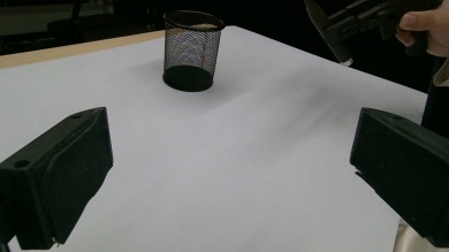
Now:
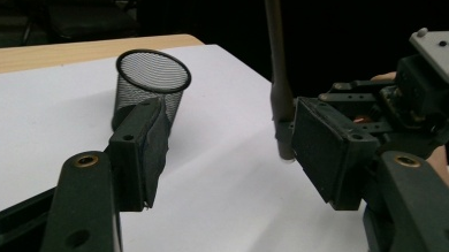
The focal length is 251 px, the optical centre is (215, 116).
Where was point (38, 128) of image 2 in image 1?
[109, 85]
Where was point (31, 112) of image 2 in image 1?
[100, 76]
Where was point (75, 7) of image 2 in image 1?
[102, 29]
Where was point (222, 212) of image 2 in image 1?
[272, 127]
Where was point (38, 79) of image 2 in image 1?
[98, 57]
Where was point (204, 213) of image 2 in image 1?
[256, 128]
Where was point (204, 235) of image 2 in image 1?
[260, 140]
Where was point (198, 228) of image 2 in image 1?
[254, 136]
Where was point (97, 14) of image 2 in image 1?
[121, 31]
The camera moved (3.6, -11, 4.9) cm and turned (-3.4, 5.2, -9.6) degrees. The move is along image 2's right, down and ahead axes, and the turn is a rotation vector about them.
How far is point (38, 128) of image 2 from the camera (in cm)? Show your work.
Same point in image 1: (109, 85)
Lens distortion: small
Corrected for the turn = (109, 85) rotated by (3.4, -5.2, 9.6) degrees = (88, 48)
Parallax in y = 48 − 128 = -80 px
Pixels from centre = 48 − 116 = -68 px
Depth = (focal length × move down − pixels from centre × move ahead) ÷ parallax = (251 × (-11) − (-68) × 4.9) ÷ (-80) = (-2761 − (-333.2)) ÷ (-80) = -2427.8 ÷ (-80) = 30.3 cm
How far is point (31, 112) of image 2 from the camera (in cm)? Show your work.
Same point in image 1: (100, 76)
Lens distortion: small
Corrected for the turn = (100, 76) rotated by (3.4, -5.2, 9.6) degrees = (80, 37)
Parallax in y = 37 − 112 = -75 px
Pixels from centre = 37 − 116 = -79 px
Depth = (focal length × move down − pixels from centre × move ahead) ÷ parallax = (251 × (-11) − (-79) × 4.9) ÷ (-75) = (-2761 − (-387.1)) ÷ (-75) = -2373.9 ÷ (-75) = 31.7 cm
